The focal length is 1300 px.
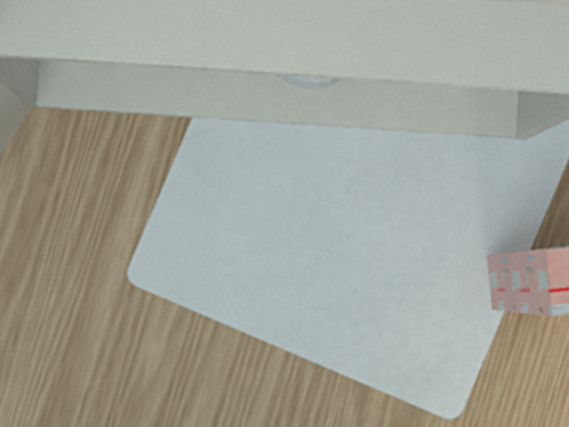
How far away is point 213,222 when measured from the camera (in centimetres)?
92.0

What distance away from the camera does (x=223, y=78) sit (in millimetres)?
917

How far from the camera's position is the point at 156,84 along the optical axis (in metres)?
0.914

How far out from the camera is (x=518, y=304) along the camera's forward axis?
0.839 meters

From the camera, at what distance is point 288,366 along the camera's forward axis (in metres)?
0.919

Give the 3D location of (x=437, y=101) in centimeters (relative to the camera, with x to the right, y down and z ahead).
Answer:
(10.7, -7.9, 92.2)

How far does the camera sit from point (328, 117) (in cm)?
91.8

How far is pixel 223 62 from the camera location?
0.706 meters

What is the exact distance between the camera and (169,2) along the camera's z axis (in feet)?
2.319

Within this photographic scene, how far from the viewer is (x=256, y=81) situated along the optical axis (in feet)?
3.011
